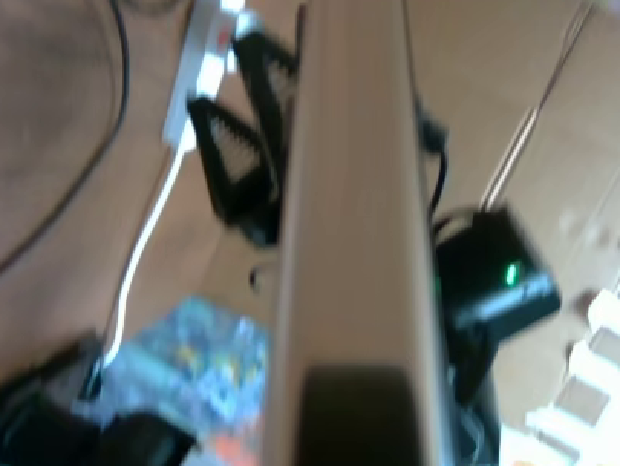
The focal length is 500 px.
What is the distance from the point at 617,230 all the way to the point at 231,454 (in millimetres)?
901

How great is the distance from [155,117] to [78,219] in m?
0.121

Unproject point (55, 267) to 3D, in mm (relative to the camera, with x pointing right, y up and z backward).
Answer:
(-218, -30, -454)

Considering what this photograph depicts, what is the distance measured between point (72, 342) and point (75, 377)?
0.038 metres

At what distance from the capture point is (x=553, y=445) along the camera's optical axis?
3.225ft

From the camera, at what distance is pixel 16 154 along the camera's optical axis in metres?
0.344

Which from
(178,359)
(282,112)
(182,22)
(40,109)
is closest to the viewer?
(282,112)

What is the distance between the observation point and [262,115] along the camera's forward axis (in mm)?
232

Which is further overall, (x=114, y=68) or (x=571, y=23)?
(x=571, y=23)

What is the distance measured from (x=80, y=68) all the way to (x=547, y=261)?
84.8cm

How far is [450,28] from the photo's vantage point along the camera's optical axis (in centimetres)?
88.6

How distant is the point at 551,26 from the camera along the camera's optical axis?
858 mm

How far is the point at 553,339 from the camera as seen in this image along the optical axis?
3.099 feet

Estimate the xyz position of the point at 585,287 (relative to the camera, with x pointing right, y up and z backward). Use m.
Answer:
(0.540, -0.106, -0.919)

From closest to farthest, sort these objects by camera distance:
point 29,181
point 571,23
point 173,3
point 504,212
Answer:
1. point 504,212
2. point 29,181
3. point 173,3
4. point 571,23

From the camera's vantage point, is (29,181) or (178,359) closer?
(29,181)

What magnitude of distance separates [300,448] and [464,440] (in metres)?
0.276

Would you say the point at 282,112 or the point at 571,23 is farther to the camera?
the point at 571,23

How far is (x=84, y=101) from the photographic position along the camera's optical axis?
38.7 cm

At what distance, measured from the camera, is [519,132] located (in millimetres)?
891

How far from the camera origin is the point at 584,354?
3.089 ft

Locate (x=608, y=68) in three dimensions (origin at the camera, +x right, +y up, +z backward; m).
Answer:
(0.541, 0.300, -0.852)

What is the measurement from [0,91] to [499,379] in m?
0.952
